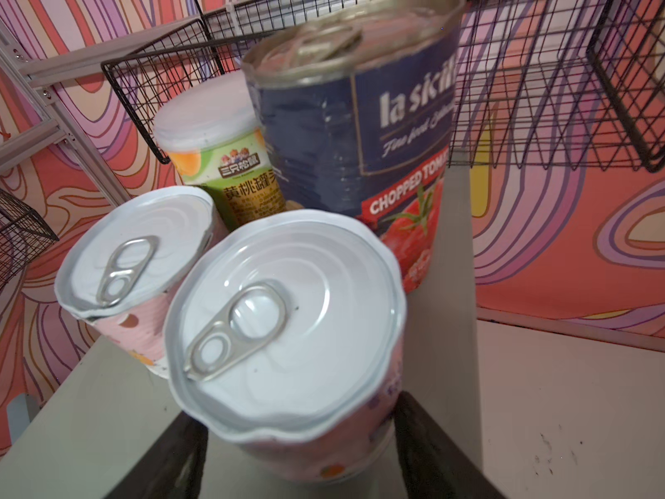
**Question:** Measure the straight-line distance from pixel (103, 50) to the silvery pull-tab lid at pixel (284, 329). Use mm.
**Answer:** 521mm

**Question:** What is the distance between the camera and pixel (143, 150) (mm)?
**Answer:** 529mm

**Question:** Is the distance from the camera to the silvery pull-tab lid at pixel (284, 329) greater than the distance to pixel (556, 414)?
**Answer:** no

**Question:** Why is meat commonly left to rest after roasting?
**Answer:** Resting allows the juices to redistribute, so that the meat stays moist when it is carved.

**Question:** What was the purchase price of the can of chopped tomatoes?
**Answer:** The price of the can cannot be determined from the photo.

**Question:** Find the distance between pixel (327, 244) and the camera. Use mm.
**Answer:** 97mm

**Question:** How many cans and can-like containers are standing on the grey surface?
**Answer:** There are four such containers on the surface.

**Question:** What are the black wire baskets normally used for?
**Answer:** Storing or displaying items.

